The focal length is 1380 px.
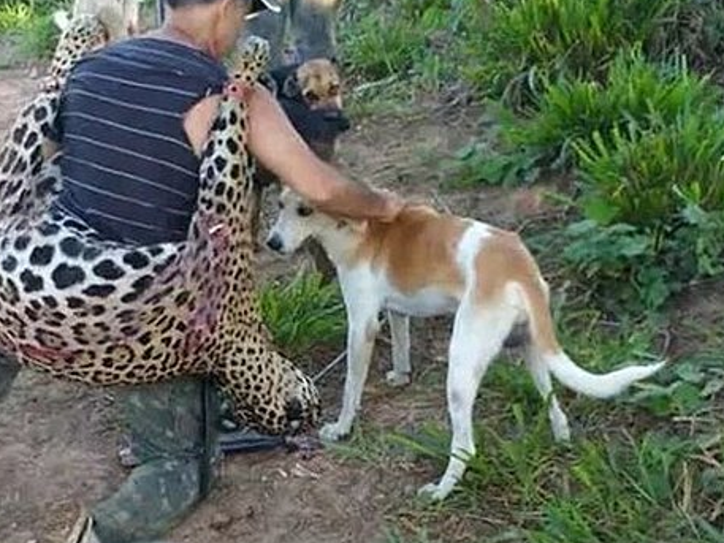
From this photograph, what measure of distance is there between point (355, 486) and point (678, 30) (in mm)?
2885

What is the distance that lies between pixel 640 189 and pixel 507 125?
1000 mm

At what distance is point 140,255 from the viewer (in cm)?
358

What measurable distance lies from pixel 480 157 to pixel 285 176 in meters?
2.06

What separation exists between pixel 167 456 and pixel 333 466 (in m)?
0.58

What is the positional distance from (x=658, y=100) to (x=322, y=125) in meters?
1.31

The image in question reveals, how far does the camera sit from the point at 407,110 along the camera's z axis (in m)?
6.43

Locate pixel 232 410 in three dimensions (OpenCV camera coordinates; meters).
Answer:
(-0.39, 0.42, 4.09)

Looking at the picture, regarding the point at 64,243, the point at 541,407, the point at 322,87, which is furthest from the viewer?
the point at 322,87

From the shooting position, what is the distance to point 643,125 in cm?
528

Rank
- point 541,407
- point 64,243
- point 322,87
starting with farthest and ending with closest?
point 322,87 → point 541,407 → point 64,243

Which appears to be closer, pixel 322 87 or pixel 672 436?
pixel 672 436

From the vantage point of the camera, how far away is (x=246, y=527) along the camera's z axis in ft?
13.2

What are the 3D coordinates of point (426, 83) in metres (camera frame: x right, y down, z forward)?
(0.31, -0.89, 6.56)

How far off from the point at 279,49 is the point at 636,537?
10.5ft

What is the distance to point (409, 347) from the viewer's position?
15.7 feet

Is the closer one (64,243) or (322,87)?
(64,243)

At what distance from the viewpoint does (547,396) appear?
407cm

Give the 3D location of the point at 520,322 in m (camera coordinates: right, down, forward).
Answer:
(0.45, 0.15, 3.97)

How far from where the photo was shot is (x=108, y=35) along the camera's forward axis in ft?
20.6

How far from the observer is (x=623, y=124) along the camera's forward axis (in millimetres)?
5325

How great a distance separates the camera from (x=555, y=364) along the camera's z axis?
12.8 ft

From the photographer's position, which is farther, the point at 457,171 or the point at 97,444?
the point at 457,171
